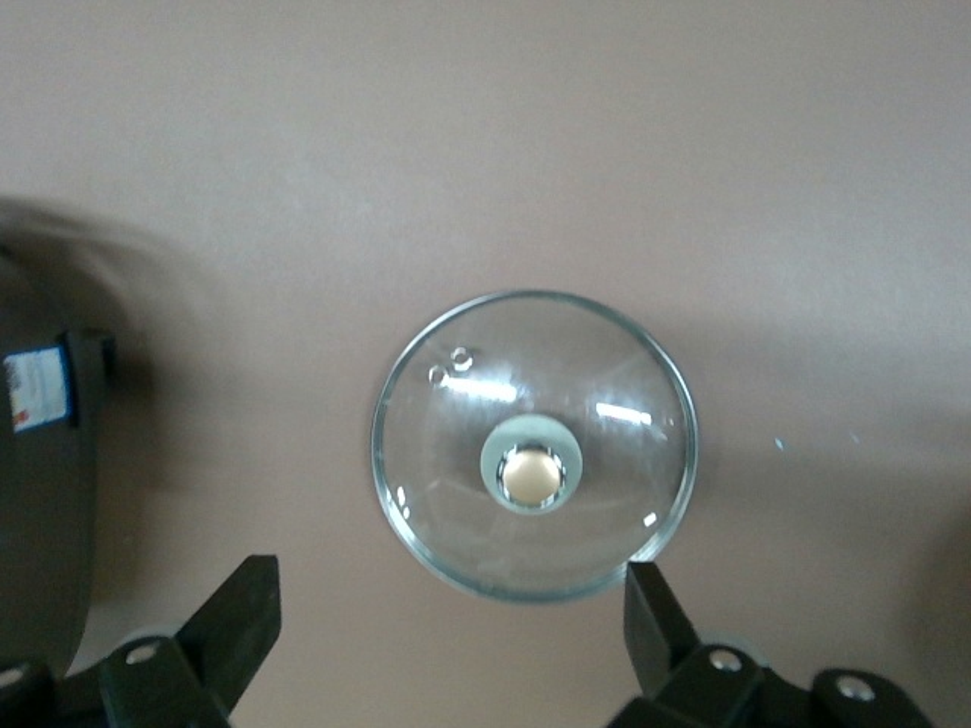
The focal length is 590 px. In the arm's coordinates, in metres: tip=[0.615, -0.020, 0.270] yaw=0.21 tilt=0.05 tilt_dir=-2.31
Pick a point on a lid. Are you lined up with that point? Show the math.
Lid: at (534, 439)
Going straight down, the gripper lands at: (492, 411)
Error right in the image: about 0.030 m
Error up in the image: about -0.011 m
Image right, in the arm's axes = (cos(yaw), sin(yaw)) = (cos(0.21), sin(0.21)) = (0.978, 0.208)
Image up, in the arm's axes = (-sin(yaw), cos(yaw)) = (-0.208, 0.978)
Move = error right * image right + error up * image up = 0.030 * (0.978, 0.208) + (-0.011) * (-0.208, 0.978) = (0.032, -0.005) m
Goal = tip + move = (0.615, -0.020) + (0.032, -0.005) = (0.647, -0.025) m
Length of the move = sqrt(0.032^2 + (-0.005)^2) = 0.032 m
Lined up (within 0.02 m)? 0.032 >= 0.02, so no
